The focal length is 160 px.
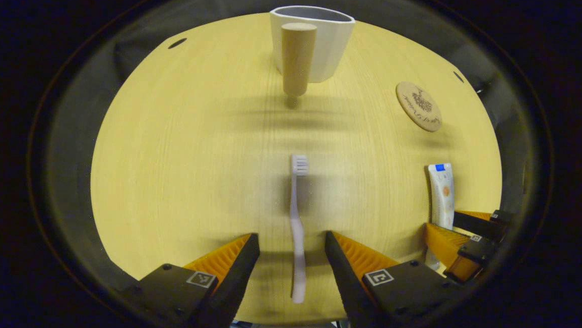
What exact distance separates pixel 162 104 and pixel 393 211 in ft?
1.09

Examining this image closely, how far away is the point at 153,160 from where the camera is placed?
0.14m

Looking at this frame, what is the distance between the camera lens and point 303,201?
0.464 ft

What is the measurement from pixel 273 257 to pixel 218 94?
0.21 metres

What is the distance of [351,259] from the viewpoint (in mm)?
89

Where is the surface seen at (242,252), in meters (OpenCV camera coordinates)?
(-0.036, 0.075, 0.100)

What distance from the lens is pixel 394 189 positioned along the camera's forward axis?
145 millimetres

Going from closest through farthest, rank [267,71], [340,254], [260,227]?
1. [340,254]
2. [260,227]
3. [267,71]

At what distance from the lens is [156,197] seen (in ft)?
0.44

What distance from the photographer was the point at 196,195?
0.454ft

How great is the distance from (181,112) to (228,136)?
3.31 inches

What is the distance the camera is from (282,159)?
148 mm

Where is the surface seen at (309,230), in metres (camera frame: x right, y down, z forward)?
(0.017, 0.070, 0.136)

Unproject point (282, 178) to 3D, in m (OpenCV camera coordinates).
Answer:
(-0.007, 0.015, 0.145)

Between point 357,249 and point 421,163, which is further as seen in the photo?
point 421,163

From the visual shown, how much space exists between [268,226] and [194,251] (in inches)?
3.64

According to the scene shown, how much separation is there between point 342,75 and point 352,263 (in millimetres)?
228

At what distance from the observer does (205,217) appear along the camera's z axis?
0.14 m

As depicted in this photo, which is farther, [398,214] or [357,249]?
[398,214]

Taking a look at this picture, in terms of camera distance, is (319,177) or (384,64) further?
(384,64)

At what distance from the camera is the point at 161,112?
15.8 centimetres

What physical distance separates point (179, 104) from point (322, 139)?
0.19 metres

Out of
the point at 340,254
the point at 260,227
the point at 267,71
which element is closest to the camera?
the point at 340,254
